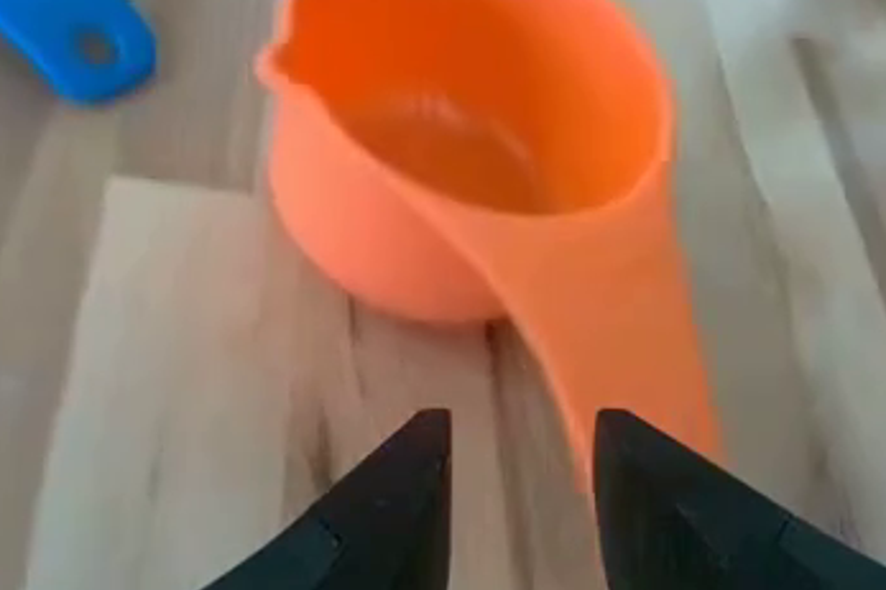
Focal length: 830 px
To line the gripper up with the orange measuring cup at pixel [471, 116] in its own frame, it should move 0.3 in to the left and 1.1 in up.
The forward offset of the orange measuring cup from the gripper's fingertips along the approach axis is 4.8 in.
